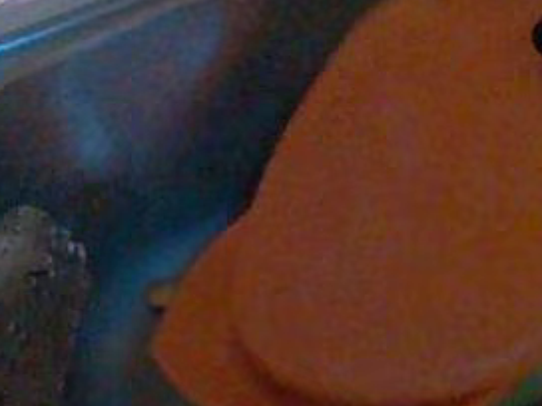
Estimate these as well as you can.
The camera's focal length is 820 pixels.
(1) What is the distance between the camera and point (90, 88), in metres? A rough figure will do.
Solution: 0.44 metres.
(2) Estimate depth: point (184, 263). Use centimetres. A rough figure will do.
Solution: 48 centimetres.
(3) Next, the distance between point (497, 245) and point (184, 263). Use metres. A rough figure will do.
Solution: 0.21 metres.
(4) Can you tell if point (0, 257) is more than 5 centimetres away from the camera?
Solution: Yes.
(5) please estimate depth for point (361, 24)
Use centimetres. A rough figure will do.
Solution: 44 centimetres.
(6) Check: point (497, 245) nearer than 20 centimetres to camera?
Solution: No.
